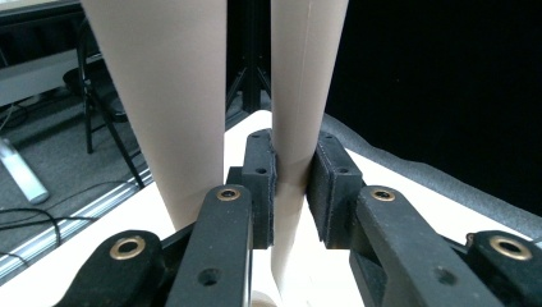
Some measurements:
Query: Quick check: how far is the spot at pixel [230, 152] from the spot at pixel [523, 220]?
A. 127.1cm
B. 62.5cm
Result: A
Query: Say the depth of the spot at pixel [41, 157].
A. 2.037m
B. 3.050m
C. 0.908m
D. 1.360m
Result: D
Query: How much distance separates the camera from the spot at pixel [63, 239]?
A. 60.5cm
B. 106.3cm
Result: B
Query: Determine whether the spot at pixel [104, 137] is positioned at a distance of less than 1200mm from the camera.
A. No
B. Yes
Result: A
